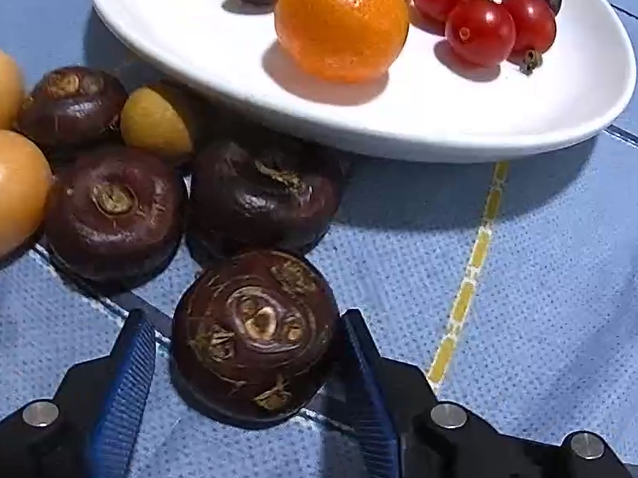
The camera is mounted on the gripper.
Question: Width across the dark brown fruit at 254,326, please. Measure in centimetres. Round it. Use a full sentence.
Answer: From the image, the width of the dark brown fruit at 254,326 is estimated at 4 centimetres.

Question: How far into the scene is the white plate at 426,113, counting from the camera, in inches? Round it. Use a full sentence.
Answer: The white plate at 426,113 sits 7 inches from the camera.

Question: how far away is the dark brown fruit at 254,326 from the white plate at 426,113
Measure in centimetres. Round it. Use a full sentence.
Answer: Going straight from the white plate at 426,113 to the dark brown fruit at 254,326 covers 11 centimetres.

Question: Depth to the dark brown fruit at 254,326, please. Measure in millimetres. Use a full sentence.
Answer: The estimated depth of the dark brown fruit at 254,326 from the camera is 105 millimetres.

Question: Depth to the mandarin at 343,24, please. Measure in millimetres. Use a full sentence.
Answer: The mandarin at 343,24 sits 148 millimetres from the camera.

